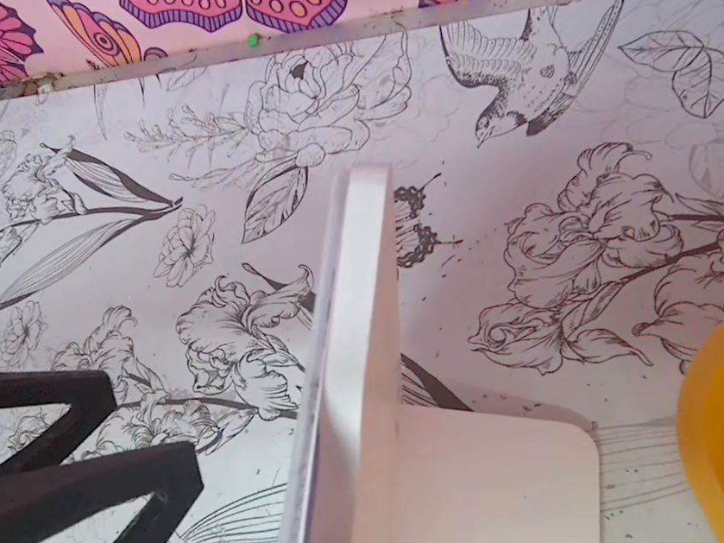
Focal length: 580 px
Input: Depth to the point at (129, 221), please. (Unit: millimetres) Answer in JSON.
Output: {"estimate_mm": 478}
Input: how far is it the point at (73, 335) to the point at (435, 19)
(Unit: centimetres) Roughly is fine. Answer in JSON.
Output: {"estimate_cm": 36}
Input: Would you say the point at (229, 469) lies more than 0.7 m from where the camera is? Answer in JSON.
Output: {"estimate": false}
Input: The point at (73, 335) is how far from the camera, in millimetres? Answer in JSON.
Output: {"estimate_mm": 447}
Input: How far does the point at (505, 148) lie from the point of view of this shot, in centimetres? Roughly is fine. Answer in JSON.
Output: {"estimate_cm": 38}
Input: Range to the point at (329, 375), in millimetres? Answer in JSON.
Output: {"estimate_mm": 109}
